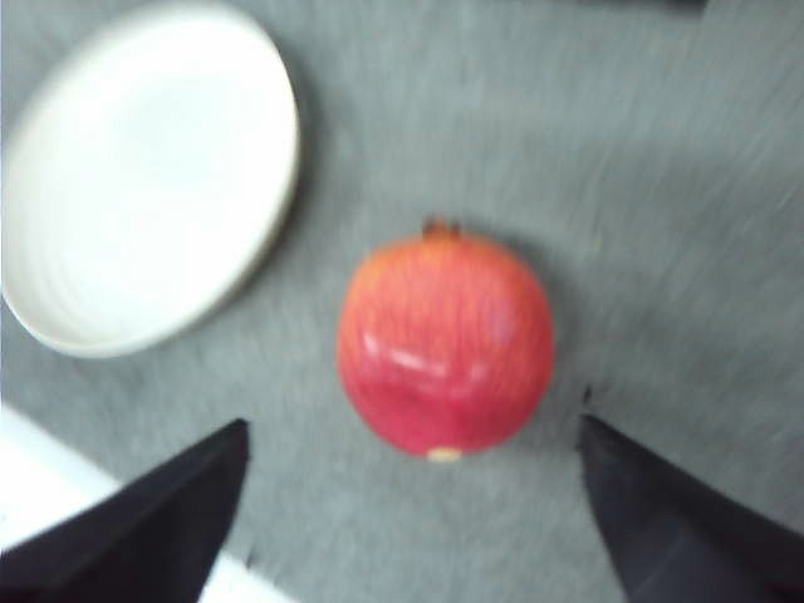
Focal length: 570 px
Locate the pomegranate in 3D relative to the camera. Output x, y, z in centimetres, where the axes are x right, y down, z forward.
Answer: 1.0, 1.0, 16.8
